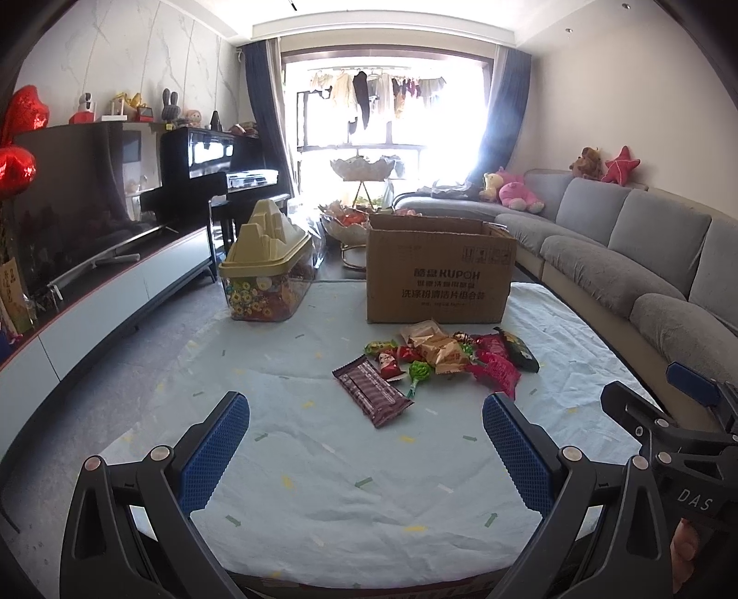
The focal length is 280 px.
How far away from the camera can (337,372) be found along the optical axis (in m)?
0.333

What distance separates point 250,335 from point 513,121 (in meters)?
3.204

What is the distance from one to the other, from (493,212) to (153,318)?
2.376m

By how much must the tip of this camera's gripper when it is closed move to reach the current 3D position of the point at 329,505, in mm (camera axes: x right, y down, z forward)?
(-29, 120, 59)

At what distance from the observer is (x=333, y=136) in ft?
12.206

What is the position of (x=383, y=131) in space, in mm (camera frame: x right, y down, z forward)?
(281, -2753, 3656)

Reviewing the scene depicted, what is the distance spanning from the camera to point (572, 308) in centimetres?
108.7

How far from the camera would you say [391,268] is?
0.401 m

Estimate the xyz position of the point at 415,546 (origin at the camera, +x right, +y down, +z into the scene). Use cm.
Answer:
(3.7, 17.3, 15.5)

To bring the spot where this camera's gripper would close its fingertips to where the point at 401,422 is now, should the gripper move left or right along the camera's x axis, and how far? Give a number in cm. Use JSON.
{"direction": "right", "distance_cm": 3.7}

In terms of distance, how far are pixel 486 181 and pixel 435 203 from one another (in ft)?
2.939

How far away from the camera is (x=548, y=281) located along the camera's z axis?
4.176 ft

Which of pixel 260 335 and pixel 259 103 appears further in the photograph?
pixel 259 103

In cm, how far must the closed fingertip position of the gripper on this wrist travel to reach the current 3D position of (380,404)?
16.4

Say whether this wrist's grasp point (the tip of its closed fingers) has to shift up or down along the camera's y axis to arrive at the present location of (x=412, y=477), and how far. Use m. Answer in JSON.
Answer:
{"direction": "down", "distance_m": 0.107}

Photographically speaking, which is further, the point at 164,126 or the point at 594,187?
the point at 594,187

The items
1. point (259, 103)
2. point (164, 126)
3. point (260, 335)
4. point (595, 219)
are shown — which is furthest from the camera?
point (259, 103)

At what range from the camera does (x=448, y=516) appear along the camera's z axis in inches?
6.94

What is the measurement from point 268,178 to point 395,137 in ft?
8.123

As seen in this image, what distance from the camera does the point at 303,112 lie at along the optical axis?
345.7cm

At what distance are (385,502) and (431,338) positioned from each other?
20.8 centimetres

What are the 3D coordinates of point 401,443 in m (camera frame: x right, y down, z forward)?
(0.035, 0.124, 0.249)

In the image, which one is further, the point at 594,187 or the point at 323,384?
the point at 594,187

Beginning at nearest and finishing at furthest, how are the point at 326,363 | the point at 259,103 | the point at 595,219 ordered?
the point at 326,363 → the point at 595,219 → the point at 259,103

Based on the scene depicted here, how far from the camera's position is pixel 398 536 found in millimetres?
164

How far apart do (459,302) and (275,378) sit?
29.2 cm

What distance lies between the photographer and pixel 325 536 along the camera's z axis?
6.45 inches
